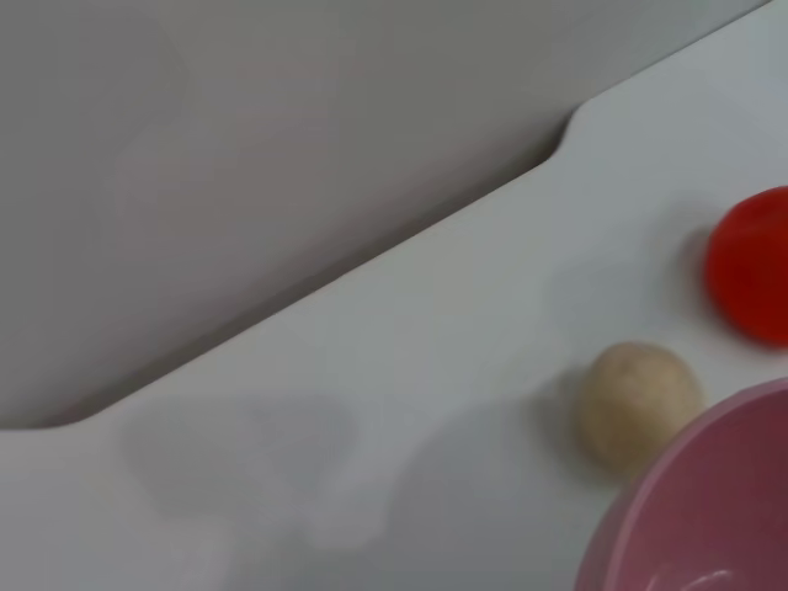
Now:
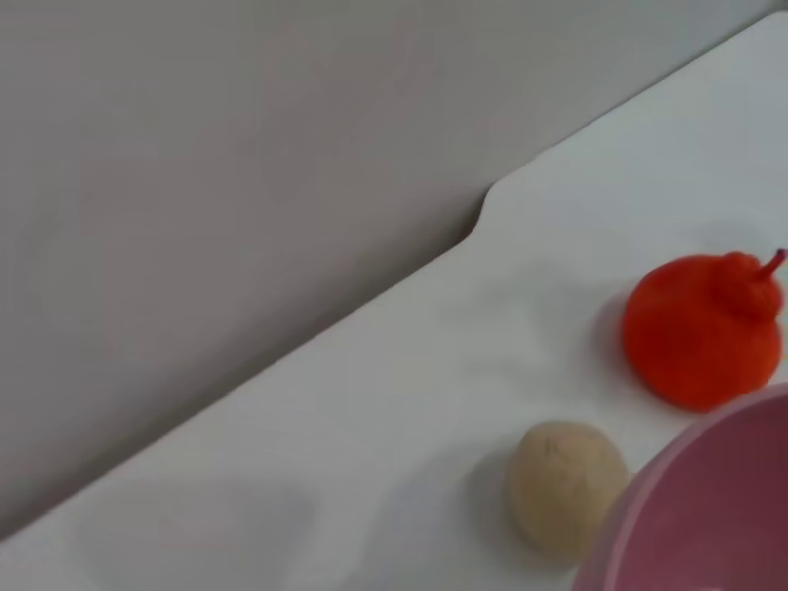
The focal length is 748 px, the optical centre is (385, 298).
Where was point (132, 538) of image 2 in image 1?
[212, 427]
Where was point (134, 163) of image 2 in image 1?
[231, 54]
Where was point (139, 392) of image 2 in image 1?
[221, 292]
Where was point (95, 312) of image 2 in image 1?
[185, 206]
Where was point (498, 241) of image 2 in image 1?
[581, 165]
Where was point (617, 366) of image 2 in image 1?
[698, 296]
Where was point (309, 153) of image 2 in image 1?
[399, 57]
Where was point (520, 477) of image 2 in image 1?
[592, 395]
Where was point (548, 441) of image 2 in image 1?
[624, 362]
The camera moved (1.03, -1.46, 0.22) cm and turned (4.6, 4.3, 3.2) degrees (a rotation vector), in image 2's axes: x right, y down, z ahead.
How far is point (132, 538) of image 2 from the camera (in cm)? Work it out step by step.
Same point in image 1: (212, 427)
Lens distortion: small
Corrected for the turn = (212, 427) rotated by (-4.6, -4.3, -3.2) degrees = (158, 505)
Disparity in y = 505 - 538 = -33 px
Pixels from centre = 505 - 298 = 207 px
Depth = (focal length · move down - pixels from centre · move ahead) / disparity = (748 · (-1.46) - 207 · 0.22) / (-33) = (-1092.08 - 45.54) / (-33) = -1137.62 / (-33) = 34.5 cm
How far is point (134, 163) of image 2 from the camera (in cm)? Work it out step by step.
Same point in image 1: (231, 54)
Lens distortion: small
Corrected for the turn = (231, 54) rotated by (-4.6, -4.3, -3.2) degrees = (164, 125)
Disparity in y = 125 - 163 = -38 px
Pixels from centre = 125 - 298 = -173 px
Depth = (focal length · move down - pixels from centre · move ahead) / disparity = (748 · (-1.46) - (-173) · 0.22) / (-38) = (-1092.08 - (-38.06)) / (-38) = -1054.02 / (-38) = 27.7 cm
